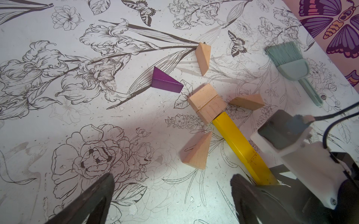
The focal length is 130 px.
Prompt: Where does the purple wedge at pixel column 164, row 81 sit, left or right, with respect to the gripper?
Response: Left

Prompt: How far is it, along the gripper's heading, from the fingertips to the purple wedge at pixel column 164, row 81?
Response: 6.3 inches

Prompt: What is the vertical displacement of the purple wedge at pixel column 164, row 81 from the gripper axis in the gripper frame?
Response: Up by 1.1 inches

